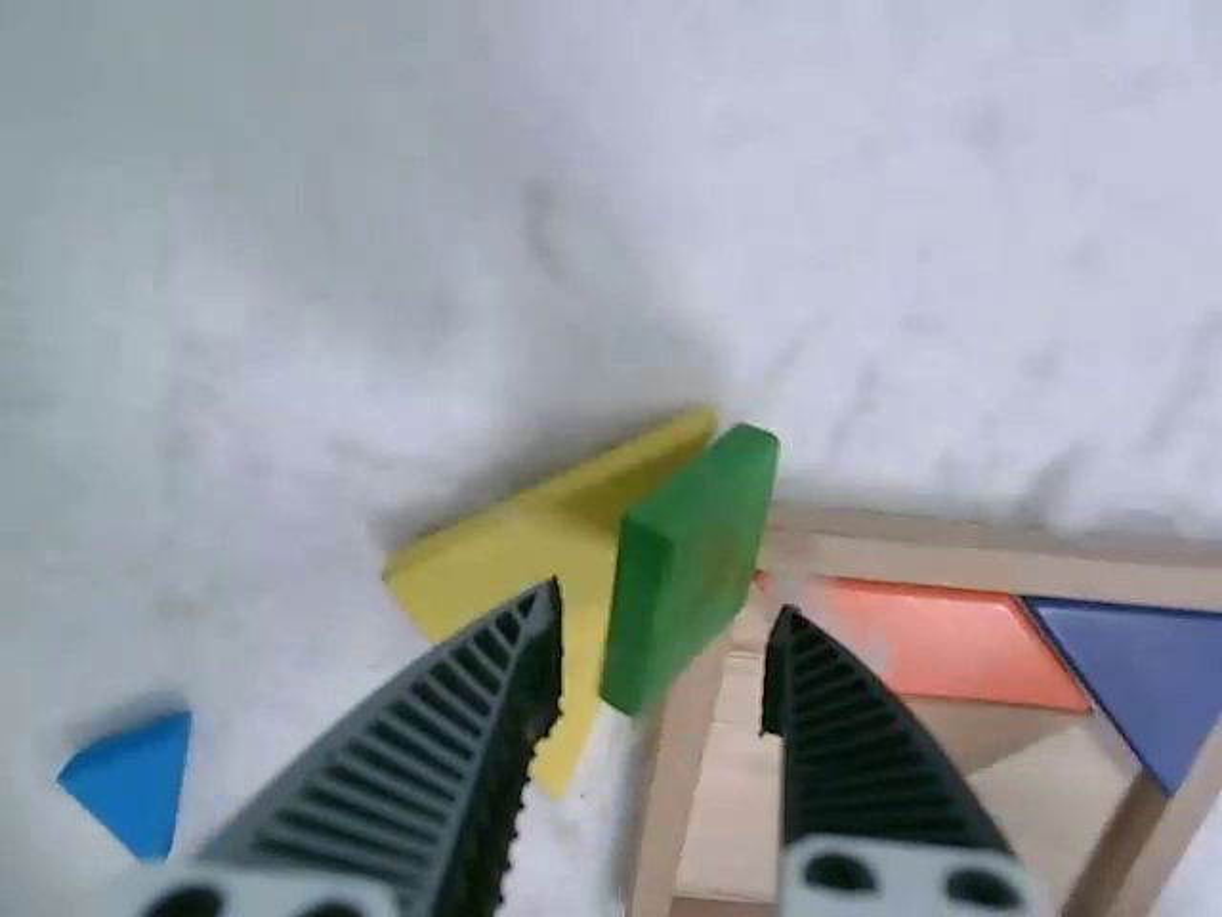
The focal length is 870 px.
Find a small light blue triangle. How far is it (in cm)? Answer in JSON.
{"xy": [132, 780], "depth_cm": 19.2}
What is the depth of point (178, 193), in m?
0.132
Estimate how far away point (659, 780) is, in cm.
18.3
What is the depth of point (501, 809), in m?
0.099
